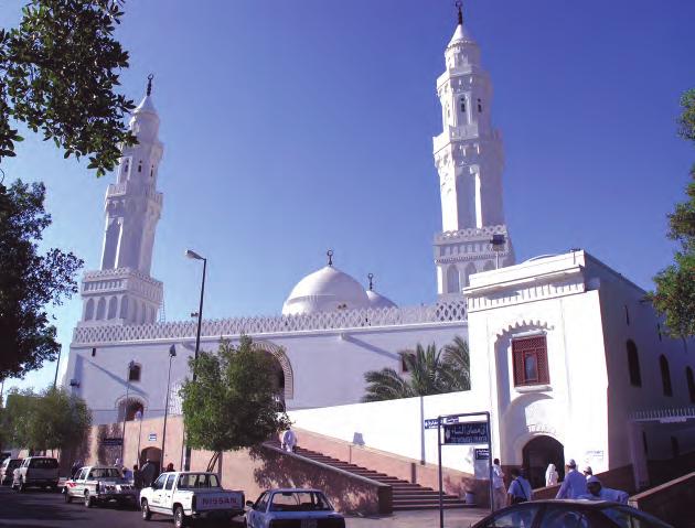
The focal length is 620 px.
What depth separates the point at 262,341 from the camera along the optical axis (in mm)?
28328

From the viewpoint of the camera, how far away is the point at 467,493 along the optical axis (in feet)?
50.3

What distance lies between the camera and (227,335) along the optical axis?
29188 mm

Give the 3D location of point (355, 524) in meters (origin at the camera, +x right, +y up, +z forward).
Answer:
(0.17, -5.26, 12.59)

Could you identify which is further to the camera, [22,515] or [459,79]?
[459,79]

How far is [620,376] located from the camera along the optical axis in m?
15.2

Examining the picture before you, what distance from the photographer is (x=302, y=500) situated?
9.62 meters

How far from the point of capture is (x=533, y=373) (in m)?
15.8

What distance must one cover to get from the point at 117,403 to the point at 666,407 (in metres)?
24.3

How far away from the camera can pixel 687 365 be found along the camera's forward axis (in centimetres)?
2012

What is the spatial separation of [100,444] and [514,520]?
78.7ft

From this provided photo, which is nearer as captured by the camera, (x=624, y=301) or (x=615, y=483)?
(x=615, y=483)

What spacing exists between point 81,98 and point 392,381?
18542 mm

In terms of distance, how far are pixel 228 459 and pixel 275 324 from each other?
35.2 feet

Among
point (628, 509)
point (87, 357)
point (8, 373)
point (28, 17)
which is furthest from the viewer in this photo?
point (87, 357)

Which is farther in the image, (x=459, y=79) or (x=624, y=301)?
(x=459, y=79)

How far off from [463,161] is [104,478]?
22.4 metres

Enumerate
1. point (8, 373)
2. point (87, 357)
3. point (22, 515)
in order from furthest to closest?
point (87, 357) > point (8, 373) > point (22, 515)

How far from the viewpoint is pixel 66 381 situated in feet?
105

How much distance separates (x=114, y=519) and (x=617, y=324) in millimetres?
12808

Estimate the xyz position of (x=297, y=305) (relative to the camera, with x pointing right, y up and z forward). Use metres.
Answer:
(-2.66, -2.22, 33.00)

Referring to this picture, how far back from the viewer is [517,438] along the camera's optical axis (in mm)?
15609

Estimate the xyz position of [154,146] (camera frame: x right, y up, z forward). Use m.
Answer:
(-11.68, 7.16, 37.81)
